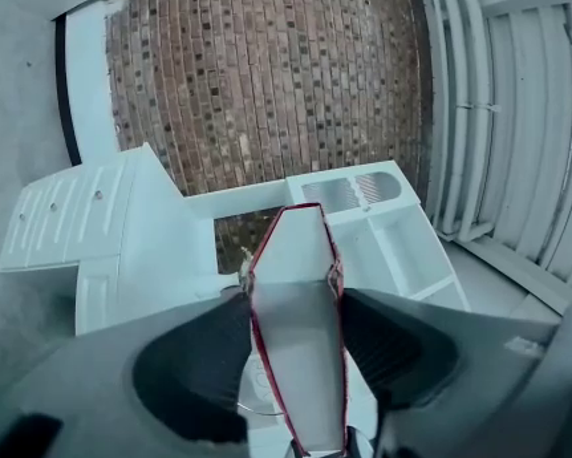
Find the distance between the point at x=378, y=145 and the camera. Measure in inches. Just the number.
49

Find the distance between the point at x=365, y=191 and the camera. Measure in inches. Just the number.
39

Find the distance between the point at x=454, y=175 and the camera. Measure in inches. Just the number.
47

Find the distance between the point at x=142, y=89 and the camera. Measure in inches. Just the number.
32

